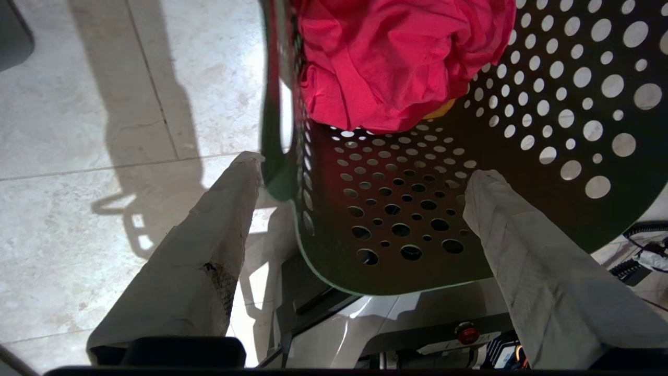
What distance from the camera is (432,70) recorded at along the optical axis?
0.317 meters

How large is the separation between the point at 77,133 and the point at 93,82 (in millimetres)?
80

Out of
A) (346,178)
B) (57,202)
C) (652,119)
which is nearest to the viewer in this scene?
(652,119)

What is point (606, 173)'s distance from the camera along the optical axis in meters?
0.281

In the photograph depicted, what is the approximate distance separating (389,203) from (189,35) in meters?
0.359

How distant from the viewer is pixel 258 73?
1.641 ft

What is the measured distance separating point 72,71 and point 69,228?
0.252 m

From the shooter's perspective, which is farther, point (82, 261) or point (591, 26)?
point (82, 261)

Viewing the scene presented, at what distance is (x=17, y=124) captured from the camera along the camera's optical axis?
464 millimetres

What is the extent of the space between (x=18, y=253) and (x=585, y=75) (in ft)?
2.635

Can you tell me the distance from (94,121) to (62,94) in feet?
0.160

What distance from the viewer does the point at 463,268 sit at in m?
0.277

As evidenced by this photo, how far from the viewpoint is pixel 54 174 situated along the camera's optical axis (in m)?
0.503

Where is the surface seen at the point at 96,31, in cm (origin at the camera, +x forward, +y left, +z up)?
(43.7, 30.6, 20.8)

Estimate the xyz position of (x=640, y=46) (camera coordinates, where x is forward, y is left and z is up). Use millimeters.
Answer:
(253, -230, 109)

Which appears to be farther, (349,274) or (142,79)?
(142,79)

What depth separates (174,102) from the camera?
0.495 metres

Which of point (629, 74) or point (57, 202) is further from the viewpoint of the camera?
point (57, 202)

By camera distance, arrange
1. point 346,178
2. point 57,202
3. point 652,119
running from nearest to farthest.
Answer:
point 652,119, point 346,178, point 57,202

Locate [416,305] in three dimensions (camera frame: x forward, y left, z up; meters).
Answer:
(0.397, -0.097, -0.132)

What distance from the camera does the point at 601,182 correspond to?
0.284 metres

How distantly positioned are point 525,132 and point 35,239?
0.723m

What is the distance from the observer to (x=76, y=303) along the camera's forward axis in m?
0.630
